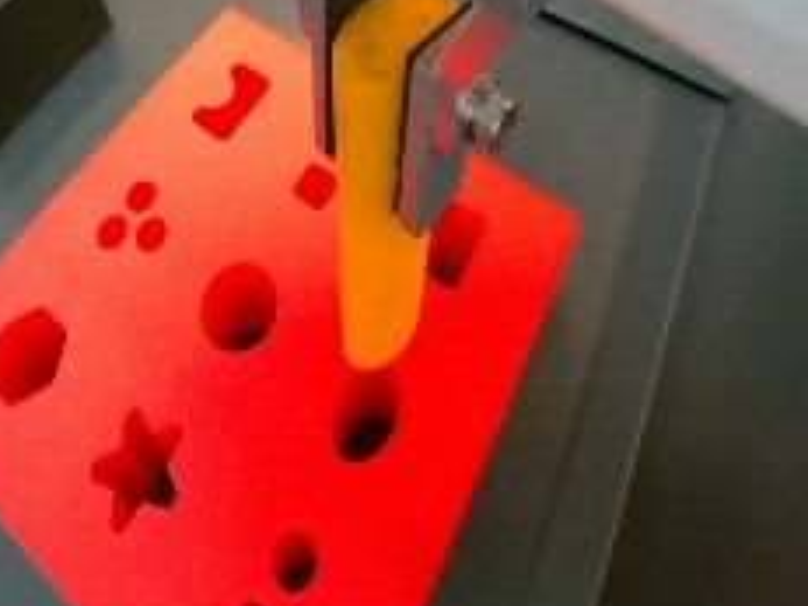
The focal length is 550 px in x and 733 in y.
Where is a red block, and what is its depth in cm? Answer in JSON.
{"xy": [292, 544], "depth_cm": 21.5}
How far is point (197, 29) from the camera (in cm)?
40.4
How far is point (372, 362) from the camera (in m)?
0.193
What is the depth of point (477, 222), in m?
0.270
